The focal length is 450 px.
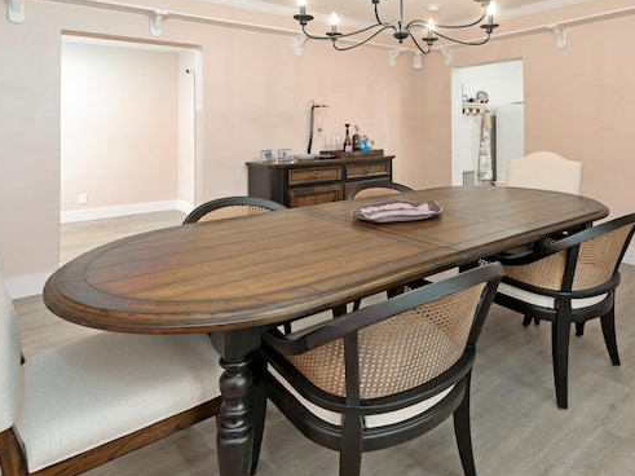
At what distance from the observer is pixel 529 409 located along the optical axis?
1.85m

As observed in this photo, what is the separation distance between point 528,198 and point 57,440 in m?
2.38

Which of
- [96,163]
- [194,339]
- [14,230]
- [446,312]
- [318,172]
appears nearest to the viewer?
[446,312]

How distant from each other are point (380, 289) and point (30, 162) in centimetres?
319

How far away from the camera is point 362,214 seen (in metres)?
1.94

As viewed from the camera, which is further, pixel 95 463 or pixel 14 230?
pixel 14 230

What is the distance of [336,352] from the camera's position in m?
1.12

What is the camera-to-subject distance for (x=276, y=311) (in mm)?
1062

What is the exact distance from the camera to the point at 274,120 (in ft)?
14.3

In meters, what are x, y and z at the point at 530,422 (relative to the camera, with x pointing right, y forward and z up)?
(0.87, 1.77, -0.75)

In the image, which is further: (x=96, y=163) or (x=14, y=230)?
(x=96, y=163)

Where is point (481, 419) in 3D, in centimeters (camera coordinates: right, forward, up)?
(68, 181, -75)

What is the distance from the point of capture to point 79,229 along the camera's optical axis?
5.82m

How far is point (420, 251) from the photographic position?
1452 mm

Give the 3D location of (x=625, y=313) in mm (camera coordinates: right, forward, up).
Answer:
(1979, 2720, -488)

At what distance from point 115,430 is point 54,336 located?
190cm

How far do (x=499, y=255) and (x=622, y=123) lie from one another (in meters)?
2.51

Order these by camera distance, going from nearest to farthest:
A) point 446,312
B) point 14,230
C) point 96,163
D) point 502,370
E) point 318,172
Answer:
point 446,312 → point 502,370 → point 14,230 → point 318,172 → point 96,163

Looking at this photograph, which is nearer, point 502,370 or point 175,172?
point 502,370

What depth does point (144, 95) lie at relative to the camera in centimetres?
653

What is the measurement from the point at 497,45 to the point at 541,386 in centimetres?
374

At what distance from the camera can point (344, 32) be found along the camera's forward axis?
449 centimetres

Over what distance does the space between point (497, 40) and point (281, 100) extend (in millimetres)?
2326
